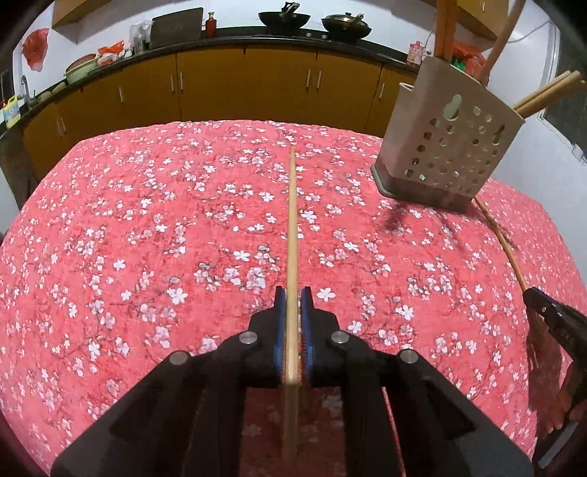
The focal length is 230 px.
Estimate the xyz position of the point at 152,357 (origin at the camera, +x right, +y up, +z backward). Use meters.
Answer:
(-0.078, -0.066, -0.095)

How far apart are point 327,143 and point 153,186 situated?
206 mm

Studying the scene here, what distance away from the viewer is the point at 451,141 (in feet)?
0.495

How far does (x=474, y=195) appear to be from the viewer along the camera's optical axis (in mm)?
198

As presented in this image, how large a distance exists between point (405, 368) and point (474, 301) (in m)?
0.140

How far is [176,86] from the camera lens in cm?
92.5

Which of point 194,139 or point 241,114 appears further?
point 241,114

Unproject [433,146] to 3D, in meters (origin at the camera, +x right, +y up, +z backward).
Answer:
(0.125, 0.082, -0.160)

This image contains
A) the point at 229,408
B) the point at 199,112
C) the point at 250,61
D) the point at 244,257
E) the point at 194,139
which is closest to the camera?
the point at 229,408

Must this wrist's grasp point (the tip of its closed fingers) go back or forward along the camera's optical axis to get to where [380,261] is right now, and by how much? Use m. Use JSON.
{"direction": "forward", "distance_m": 0.027}

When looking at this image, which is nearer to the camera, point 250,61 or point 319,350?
point 319,350

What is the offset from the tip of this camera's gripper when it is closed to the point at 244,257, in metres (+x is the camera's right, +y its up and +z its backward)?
(-0.031, 0.023, -0.016)

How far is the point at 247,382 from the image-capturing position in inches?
2.53

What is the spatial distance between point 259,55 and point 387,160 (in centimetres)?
113.4

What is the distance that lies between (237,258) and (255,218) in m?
0.038

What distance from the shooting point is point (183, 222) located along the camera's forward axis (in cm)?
15.9

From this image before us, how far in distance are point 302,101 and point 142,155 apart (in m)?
1.147

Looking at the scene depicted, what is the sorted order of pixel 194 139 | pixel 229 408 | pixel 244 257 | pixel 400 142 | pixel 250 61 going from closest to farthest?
pixel 229 408 < pixel 244 257 < pixel 400 142 < pixel 194 139 < pixel 250 61

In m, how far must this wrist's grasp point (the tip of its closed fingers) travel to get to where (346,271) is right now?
0.042

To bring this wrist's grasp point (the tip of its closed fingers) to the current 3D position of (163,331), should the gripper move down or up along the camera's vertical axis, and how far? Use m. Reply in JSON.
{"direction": "down", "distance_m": 0.018}

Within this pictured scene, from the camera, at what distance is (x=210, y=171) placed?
203 mm

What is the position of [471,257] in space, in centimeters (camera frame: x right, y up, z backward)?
(17.7, -1.8, -17.1)

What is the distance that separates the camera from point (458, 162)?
16.7 cm

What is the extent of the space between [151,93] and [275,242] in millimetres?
1401

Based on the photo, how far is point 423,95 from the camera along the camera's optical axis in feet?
0.417

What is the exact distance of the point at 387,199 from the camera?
0.675 ft

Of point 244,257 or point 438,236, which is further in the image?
point 438,236
